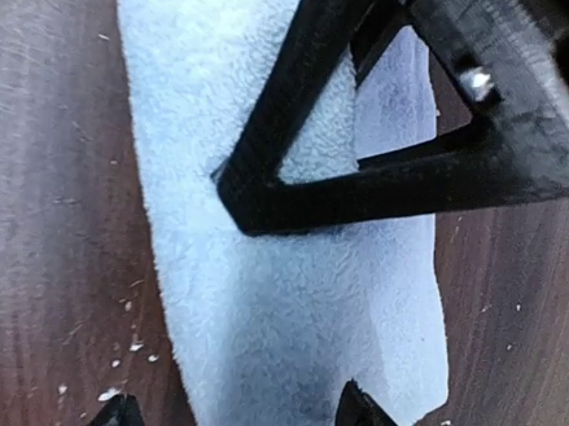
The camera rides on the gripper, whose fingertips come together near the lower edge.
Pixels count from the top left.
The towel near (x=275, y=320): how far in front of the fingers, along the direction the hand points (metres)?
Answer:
0.019 m.
